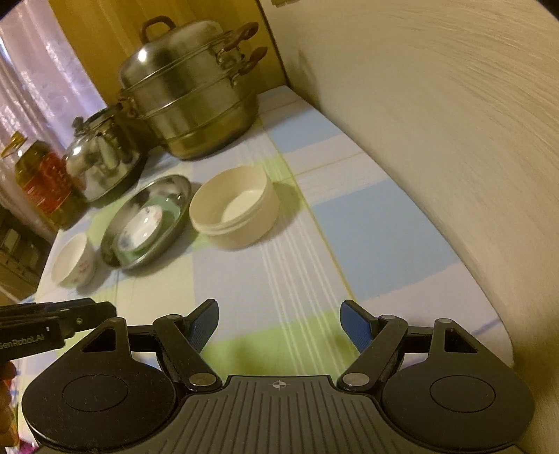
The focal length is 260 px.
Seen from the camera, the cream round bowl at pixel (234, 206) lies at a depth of 39.6 centimeters.
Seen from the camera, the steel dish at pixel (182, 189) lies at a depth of 42.8 centimeters.
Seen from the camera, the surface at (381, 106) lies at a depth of 27.7 centimeters.
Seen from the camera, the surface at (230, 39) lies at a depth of 39.0 centimeters.
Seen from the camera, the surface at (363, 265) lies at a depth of 26.7 centimeters.
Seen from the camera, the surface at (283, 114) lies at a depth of 54.6 centimeters.
